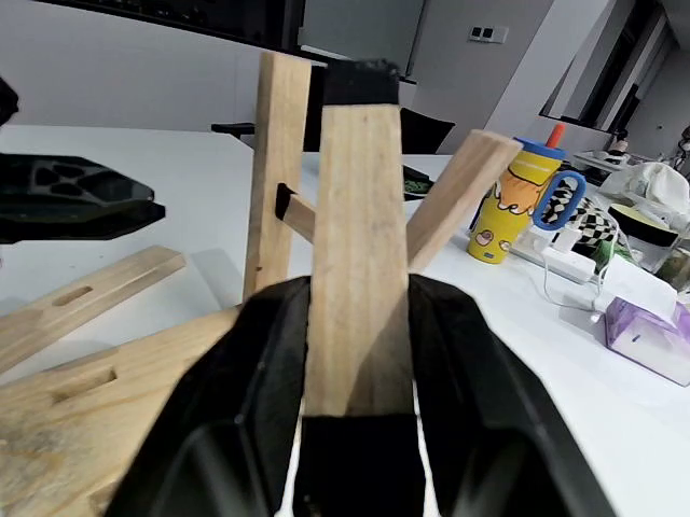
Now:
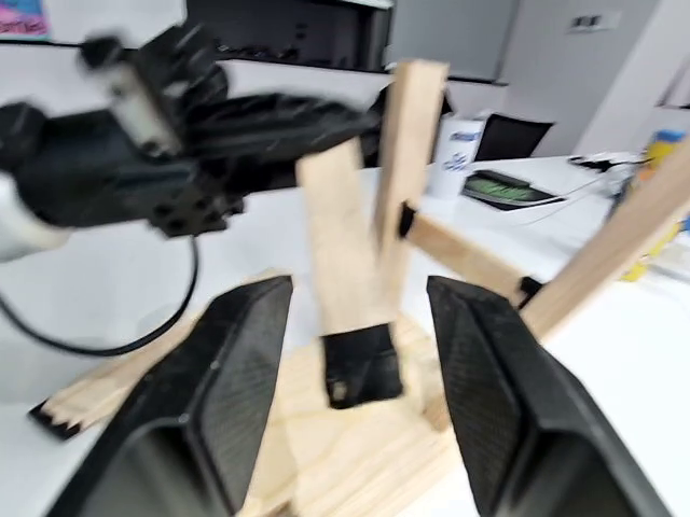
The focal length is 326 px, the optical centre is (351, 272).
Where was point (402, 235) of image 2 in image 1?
[279, 215]
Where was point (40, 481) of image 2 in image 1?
out of view
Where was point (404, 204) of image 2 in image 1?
[281, 186]
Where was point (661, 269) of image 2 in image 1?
[516, 254]
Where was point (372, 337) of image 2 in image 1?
moved
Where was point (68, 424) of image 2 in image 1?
out of view
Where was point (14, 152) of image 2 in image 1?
out of view
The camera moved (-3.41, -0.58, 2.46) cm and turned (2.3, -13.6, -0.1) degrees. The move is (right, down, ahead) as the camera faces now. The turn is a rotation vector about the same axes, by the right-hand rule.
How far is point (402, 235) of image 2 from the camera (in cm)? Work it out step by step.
In image 1: (279, 215)
Lens distortion: small
Corrected for the turn = (279, 215) rotated by (-2.3, 13.6, 0.1) degrees = (358, 230)
Parallax in x = 358 - 402 = -44 px
Pixels from centre = 358 - 351 = 7 px
Depth = (focal length · move right - pixels from centre · move ahead) / parallax = (326 · (-3.41) - 7 · 2.46) / (-44) = (-1111.66 - 17.22) / (-44) = -1128.88 / (-44) = 25.7 cm
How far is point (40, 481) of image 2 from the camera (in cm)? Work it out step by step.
In image 1: out of view, so can't triangulate
Estimated depth ≈ 19.9 cm
